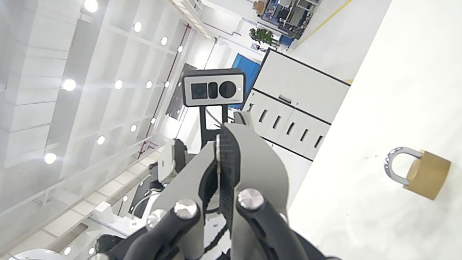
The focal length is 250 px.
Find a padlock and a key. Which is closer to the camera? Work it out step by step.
Padlock: pixel (425, 181), depth ≈ 24.4 cm
Key: pixel (218, 150), depth ≈ 12.0 cm
Comparison: 12.0 < 24.4
Closer to the camera: key
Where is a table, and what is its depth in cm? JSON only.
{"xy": [440, 51], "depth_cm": 31.5}
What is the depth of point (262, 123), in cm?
202.3
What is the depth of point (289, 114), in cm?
196.9
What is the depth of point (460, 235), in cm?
20.2
